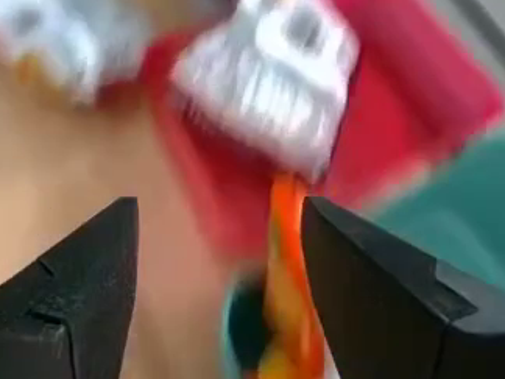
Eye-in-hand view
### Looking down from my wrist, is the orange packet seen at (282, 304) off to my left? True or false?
false

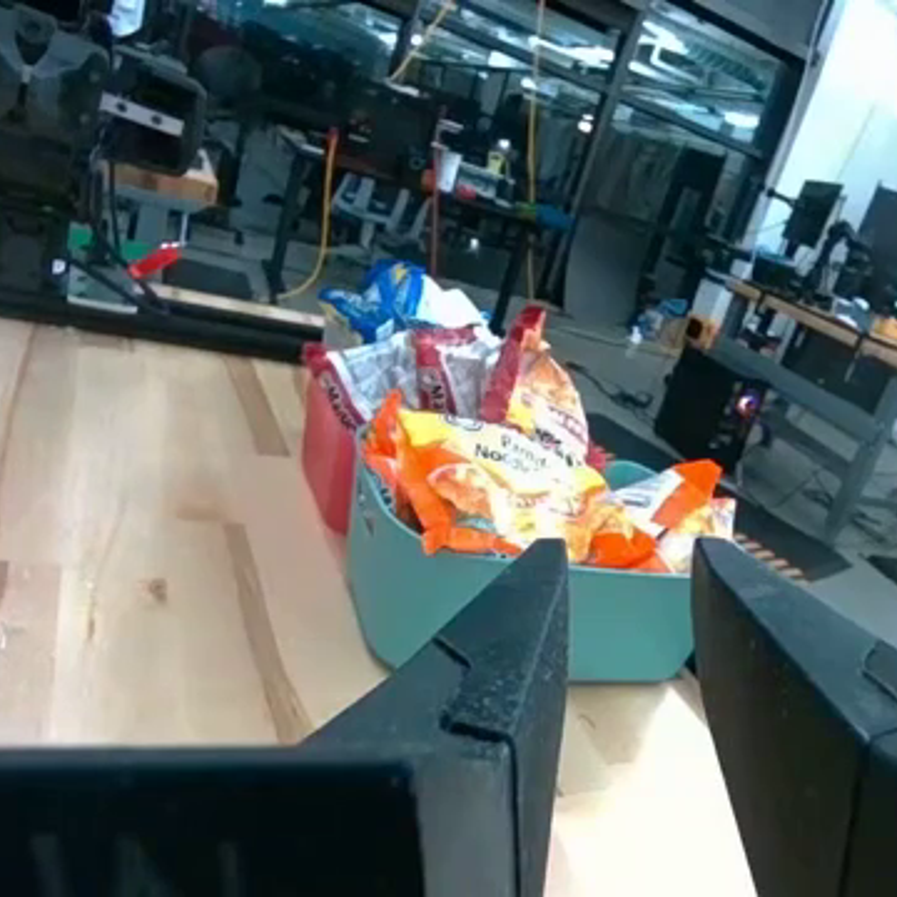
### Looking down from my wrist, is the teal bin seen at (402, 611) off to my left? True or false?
true

